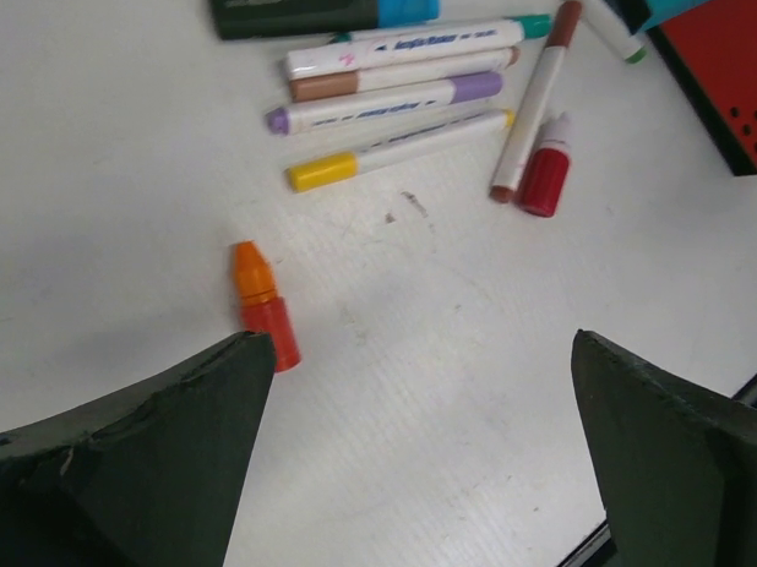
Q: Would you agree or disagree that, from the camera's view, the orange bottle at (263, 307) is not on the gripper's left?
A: Disagree.
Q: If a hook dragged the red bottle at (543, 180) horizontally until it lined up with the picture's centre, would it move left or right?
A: Left.
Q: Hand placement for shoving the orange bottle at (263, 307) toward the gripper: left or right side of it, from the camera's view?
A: Left.
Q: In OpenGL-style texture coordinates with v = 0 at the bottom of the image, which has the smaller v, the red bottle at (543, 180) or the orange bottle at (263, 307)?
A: The orange bottle.
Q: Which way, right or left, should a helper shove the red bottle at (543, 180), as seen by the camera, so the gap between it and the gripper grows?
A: Right.
